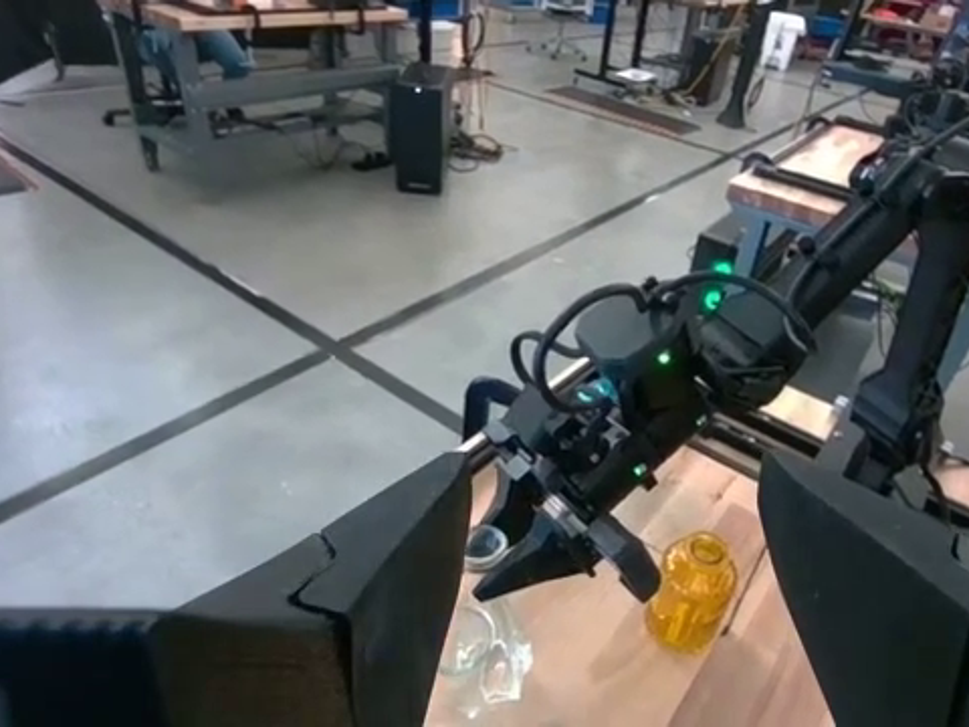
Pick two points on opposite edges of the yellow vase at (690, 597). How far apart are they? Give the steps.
Real size ≈ 9.8 cm
Opposite edges: (673, 649), (712, 536)
Apparent size = √((712 − 673)² + (649 − 536)²) = 120 px
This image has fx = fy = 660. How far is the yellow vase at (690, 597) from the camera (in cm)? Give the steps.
Distance = focal length × real size ÷ apparent size = 660 × 9.8 ÷ 120 = 53.9 cm
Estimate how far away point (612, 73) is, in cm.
599.8
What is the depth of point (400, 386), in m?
2.243
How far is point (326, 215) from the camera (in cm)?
331.3
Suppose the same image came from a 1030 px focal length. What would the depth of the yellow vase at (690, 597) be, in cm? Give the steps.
Distance = focal length × real size ÷ apparent size = 1030 × 9.8 ÷ 120 = 84.1 cm
